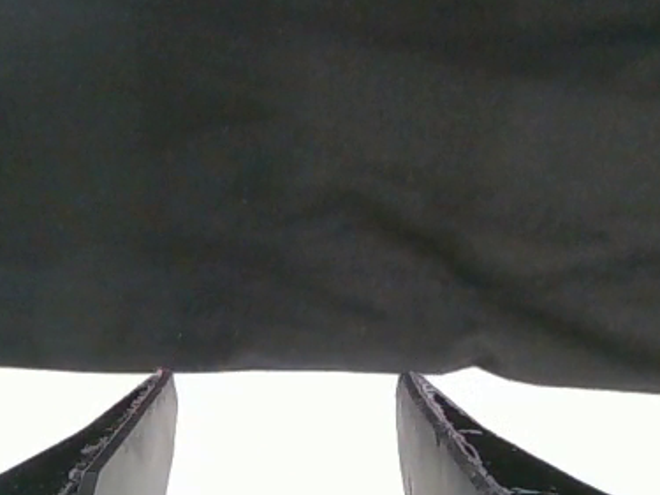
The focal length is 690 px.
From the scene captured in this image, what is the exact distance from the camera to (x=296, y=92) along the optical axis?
21.6 centimetres

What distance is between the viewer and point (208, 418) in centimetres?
25.4

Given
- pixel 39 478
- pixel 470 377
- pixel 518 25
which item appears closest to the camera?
pixel 39 478

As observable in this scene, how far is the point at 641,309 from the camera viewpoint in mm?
229

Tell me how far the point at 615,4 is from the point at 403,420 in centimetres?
13.9

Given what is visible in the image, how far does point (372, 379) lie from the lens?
24.7 centimetres

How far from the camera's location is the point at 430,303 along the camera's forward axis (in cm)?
23.1

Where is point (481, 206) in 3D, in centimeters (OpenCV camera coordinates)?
(4.8, -1.2, 22.3)

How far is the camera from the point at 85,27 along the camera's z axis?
0.702 ft

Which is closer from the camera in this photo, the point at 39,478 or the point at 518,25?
the point at 39,478

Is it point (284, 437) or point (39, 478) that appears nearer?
point (39, 478)

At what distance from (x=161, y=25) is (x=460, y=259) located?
4.68 inches

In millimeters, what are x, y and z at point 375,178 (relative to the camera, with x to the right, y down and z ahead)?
(14, -21, 222)

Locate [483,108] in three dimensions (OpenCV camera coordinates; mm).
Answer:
(46, -42, 215)

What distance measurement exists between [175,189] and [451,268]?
9.4 centimetres

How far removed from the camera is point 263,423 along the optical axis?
0.834 feet

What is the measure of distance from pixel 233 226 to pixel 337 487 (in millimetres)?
111

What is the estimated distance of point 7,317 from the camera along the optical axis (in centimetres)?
23.2

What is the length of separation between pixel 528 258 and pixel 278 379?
97 mm

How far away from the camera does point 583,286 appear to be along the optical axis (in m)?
0.228

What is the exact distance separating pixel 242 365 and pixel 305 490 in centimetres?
6.2

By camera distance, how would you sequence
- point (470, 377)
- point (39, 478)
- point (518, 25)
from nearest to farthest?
point (39, 478), point (518, 25), point (470, 377)

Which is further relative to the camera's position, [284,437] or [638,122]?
[284,437]
